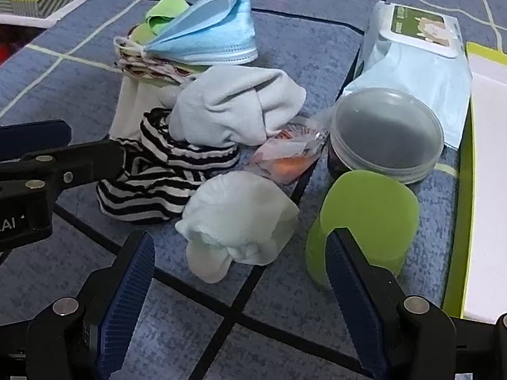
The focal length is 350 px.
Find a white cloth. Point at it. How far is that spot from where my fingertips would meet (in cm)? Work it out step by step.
Where the fingertips would meet: pixel (240, 241), depth ≈ 12.9 cm
White cloth: pixel (239, 216), depth ≈ 18.2 cm
Ahead = object depth - fingertip depth = 18.2 - 12.9 = 5.3 cm
Right of the fingertips ≈ 0.0 cm
Down from the fingertips ≈ 0.1 cm
Distance = √(ahead² + right² + down²) = √(5.3² + 0.0² + 0.1²) = 5.3 cm
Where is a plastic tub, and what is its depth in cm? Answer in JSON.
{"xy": [383, 131], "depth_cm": 19.5}
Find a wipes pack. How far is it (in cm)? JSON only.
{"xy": [412, 50], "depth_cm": 22.6}
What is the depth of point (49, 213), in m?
0.103
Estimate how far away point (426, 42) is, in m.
0.227
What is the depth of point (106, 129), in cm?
29.7
